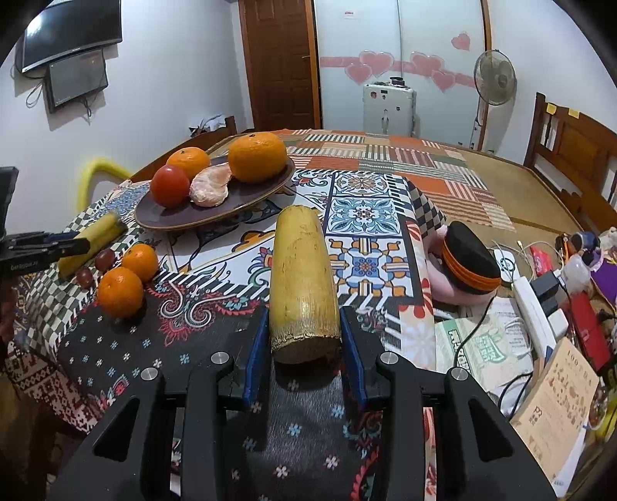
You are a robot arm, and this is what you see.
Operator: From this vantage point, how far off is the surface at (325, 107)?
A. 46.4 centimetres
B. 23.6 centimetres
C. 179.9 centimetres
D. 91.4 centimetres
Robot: C
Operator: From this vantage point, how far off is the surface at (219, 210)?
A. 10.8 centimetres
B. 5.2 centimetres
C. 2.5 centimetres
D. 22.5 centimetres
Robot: D
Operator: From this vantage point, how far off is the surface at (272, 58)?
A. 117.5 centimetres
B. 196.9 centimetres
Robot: B
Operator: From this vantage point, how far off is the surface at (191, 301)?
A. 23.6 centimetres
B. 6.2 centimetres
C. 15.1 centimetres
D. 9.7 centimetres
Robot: C
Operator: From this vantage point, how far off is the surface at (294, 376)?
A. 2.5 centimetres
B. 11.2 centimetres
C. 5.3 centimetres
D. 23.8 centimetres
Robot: B
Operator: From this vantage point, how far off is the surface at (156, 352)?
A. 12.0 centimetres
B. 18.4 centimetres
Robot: A
